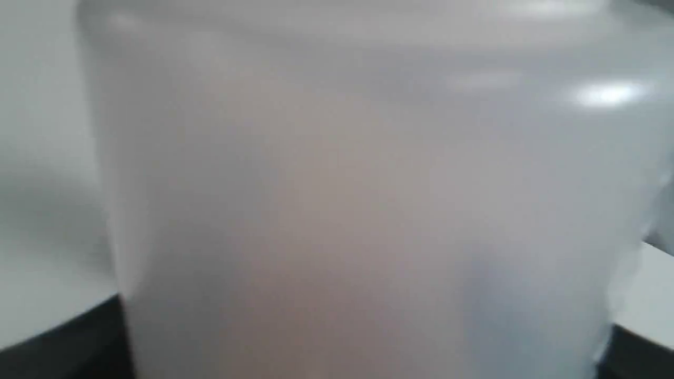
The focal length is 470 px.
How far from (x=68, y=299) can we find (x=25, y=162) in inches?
5.90

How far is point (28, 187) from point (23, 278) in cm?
9.0

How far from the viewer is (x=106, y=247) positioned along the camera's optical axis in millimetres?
396

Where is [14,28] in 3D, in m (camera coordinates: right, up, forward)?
(-0.375, 0.174, 0.544)

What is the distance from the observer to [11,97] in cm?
47.7

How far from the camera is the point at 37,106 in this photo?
1.564 ft

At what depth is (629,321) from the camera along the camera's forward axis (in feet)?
1.474

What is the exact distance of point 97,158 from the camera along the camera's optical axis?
17.77 inches

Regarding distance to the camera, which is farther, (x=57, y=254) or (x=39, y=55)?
(x=39, y=55)

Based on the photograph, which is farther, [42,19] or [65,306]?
[42,19]

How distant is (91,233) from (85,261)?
0.087ft

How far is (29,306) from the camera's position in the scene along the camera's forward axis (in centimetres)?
35.2

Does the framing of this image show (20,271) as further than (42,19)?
No

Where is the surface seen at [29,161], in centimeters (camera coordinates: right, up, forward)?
(-28.3, 1.6, 43.3)

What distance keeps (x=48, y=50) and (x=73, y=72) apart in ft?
0.155

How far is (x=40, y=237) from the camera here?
38.9 cm

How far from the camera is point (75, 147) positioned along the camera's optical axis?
17.82 inches
